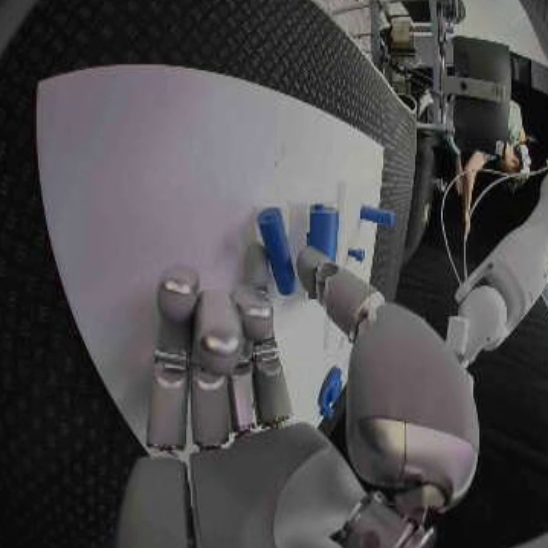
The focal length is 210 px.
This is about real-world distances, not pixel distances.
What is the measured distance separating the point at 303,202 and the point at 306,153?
3.4 centimetres

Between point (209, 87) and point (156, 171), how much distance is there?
48mm

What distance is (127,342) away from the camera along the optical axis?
90 mm

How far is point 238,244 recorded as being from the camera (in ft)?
0.435

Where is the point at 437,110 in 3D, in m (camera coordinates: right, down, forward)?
(0.821, -0.725, 0.736)

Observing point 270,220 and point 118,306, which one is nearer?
point 118,306

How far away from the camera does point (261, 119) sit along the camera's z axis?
12.4 centimetres

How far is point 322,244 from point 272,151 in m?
0.066

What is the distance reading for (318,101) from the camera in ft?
0.525

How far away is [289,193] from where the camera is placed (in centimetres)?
15.6

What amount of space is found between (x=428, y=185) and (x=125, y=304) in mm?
1658

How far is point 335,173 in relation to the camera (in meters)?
0.194

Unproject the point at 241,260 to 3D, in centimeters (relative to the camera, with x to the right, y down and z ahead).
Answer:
(-2.1, -0.8, 13.7)

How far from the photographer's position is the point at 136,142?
78 millimetres

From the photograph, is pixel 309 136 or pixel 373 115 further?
pixel 373 115

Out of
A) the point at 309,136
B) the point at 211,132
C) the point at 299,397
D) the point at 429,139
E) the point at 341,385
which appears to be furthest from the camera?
the point at 429,139

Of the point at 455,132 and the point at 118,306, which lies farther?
the point at 455,132

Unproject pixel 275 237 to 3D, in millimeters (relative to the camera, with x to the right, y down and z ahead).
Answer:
(1, -18, 128)

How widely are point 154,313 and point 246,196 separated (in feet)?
0.259

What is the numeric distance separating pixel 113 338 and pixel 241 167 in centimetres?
10.6

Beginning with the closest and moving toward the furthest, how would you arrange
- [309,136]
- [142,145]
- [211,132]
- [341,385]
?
1. [142,145]
2. [211,132]
3. [309,136]
4. [341,385]

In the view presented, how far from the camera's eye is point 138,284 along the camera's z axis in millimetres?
91

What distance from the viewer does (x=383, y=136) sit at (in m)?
0.290
